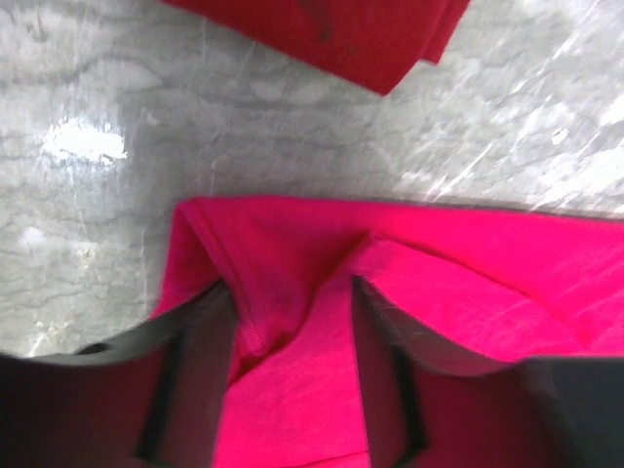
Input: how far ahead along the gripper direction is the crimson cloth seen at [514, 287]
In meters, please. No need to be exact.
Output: around 0.02m
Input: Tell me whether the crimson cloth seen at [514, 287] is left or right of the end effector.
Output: right
